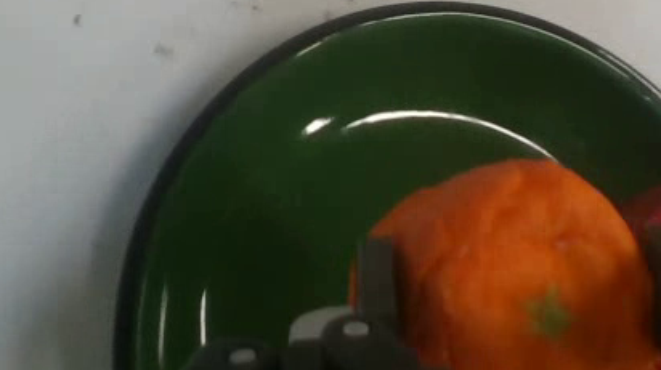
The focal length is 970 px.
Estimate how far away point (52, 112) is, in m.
0.32
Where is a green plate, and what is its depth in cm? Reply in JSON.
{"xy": [389, 100], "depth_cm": 34.8}
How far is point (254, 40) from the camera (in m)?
0.35
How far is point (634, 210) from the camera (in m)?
0.33
